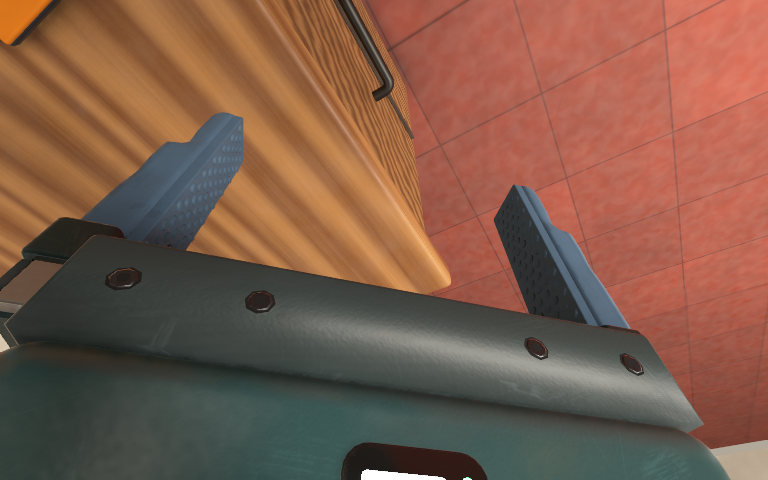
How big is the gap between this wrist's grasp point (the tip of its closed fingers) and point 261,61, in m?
0.225

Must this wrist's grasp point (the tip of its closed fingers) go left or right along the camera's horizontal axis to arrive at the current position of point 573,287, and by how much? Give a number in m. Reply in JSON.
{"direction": "right", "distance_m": 0.058}

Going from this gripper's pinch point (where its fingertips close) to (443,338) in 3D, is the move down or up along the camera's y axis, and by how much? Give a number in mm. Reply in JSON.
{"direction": "down", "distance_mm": 45}

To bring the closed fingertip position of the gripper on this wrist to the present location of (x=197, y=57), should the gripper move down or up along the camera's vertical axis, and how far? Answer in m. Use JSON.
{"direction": "up", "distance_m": 0.127}

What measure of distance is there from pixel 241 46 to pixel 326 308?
0.314 meters

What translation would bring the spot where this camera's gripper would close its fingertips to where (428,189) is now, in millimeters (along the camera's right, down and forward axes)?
(170, -164, 1214)

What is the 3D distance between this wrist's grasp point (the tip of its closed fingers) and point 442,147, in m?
1.162

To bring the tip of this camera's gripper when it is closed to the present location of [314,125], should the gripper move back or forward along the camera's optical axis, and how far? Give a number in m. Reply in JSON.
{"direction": "forward", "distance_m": 0.192}

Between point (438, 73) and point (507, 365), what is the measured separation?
3.855ft

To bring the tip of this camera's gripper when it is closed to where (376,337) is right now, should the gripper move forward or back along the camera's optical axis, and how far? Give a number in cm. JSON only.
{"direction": "back", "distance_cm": 9.0}

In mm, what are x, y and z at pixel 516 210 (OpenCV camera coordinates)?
(53, -12, 144)

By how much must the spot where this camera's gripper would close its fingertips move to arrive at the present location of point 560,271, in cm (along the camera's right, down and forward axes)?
(5.6, 3.8, -3.8)

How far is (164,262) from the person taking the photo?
0.060 metres

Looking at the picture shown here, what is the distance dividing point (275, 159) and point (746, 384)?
3.212 metres

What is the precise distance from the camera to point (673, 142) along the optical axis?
48.75 inches

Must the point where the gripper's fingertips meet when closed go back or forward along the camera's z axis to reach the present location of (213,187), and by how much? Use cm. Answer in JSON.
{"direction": "back", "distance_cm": 3.3}

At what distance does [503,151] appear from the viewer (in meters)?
1.263

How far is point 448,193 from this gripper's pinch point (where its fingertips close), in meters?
1.258

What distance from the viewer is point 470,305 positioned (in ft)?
0.233

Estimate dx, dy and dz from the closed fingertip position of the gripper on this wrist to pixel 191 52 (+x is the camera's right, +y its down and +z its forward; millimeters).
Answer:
(-161, -130, 153)
